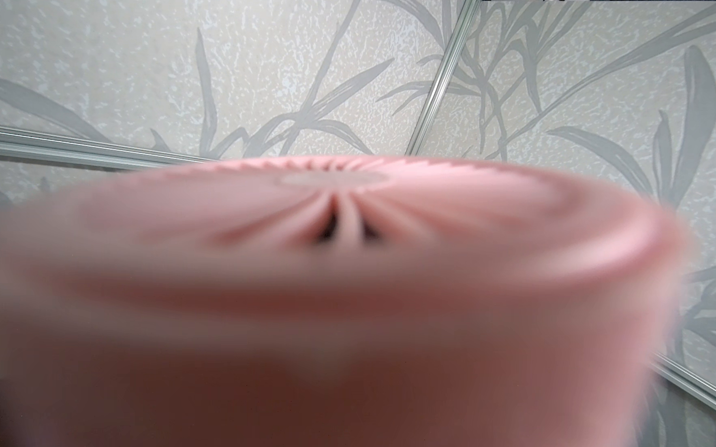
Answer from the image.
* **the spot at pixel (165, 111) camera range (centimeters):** 45.6
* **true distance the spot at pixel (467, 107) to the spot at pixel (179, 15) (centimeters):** 71.5
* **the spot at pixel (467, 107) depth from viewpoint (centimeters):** 81.1
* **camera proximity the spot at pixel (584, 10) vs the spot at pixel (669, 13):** spot at pixel (669, 13)
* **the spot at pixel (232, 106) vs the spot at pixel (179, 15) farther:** spot at pixel (232, 106)
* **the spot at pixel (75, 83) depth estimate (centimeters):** 37.4
